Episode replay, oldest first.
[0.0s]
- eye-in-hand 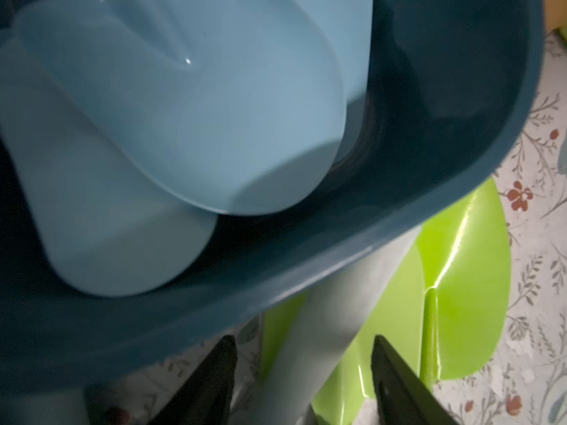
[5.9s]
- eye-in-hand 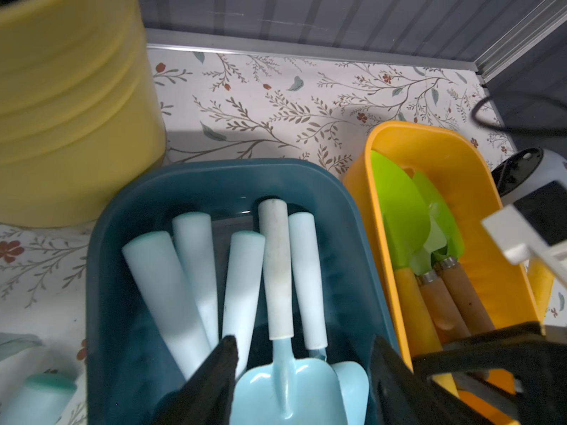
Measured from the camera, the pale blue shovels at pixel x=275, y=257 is 17.9 centimeters away.
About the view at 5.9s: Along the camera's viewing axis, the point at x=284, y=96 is 27.1 centimeters out.
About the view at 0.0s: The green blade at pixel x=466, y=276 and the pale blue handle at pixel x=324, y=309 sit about 8.6 centimeters from each other.
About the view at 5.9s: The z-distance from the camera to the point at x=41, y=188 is 9.9 centimeters.
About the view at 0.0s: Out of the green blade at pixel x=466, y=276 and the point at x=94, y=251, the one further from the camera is the green blade at pixel x=466, y=276.
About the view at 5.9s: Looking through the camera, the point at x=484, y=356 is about 13.1 centimeters away.
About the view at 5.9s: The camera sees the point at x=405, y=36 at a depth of 36.8 centimeters.
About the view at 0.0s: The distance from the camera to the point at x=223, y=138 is 7.1 centimeters.
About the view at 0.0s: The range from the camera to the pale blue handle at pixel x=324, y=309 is 8.5 centimeters.
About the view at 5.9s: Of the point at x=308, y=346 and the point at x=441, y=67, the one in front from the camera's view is the point at x=308, y=346.
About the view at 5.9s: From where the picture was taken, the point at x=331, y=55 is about 33.2 centimeters away.
